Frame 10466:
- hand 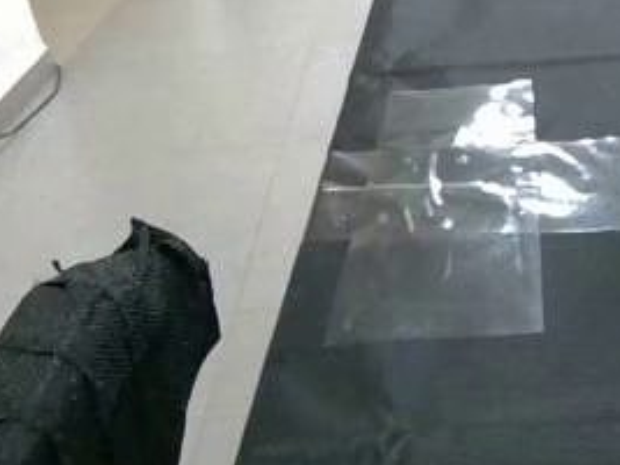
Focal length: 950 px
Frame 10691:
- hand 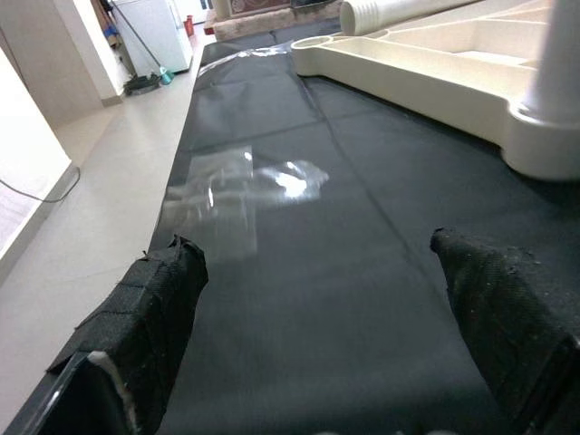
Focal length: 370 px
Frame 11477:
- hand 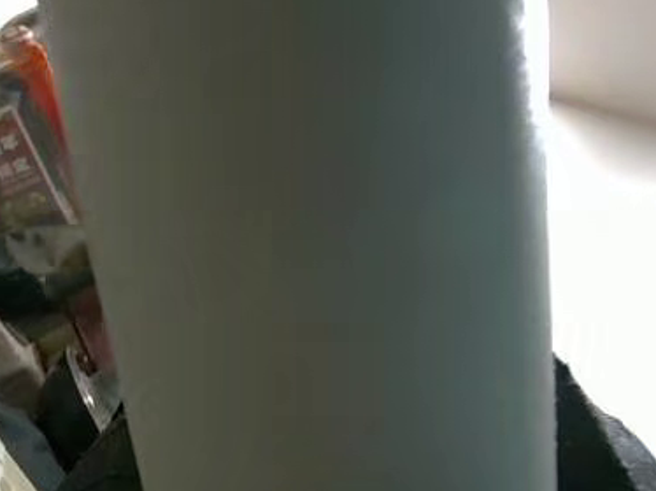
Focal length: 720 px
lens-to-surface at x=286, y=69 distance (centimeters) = 5.3
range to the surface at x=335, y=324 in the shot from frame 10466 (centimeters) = 25.2
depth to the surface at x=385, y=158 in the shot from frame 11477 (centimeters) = 5.4
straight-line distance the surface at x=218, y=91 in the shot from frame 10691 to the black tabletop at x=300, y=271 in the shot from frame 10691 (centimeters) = 37.3
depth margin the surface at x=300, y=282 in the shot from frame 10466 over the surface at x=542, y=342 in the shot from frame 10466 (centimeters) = 4.3
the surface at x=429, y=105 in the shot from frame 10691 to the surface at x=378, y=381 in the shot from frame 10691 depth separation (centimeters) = 17.9
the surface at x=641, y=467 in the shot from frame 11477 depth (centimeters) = 6.7
